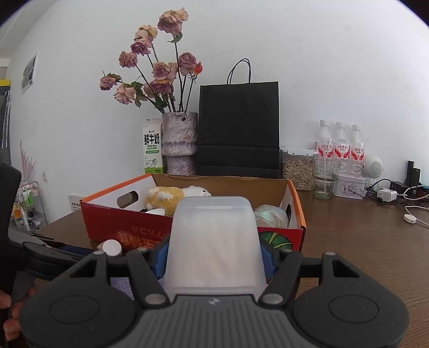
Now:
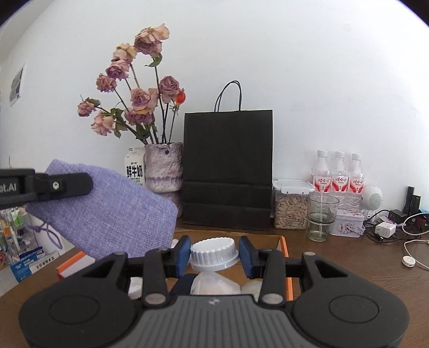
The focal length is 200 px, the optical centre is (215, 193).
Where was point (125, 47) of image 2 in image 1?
[147, 28]
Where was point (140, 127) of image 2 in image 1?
[158, 98]
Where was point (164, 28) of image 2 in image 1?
[184, 11]
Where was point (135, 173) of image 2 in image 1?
[153, 140]
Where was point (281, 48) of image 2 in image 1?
[285, 32]
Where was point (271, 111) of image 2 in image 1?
[277, 82]
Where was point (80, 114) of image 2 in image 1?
[101, 88]
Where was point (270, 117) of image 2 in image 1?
[276, 87]
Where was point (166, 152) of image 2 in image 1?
[183, 119]
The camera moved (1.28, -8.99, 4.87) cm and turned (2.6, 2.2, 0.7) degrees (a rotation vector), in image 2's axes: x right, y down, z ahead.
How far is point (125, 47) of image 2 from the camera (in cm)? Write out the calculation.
Match in image 1: (147, 28)
Lens distortion: too large to triangulate
Depth by eye ~ 40.5 cm
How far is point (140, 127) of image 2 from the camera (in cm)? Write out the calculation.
Match in image 1: (158, 98)
Lens distortion: too large to triangulate
Depth by eye ~ 56.8 cm
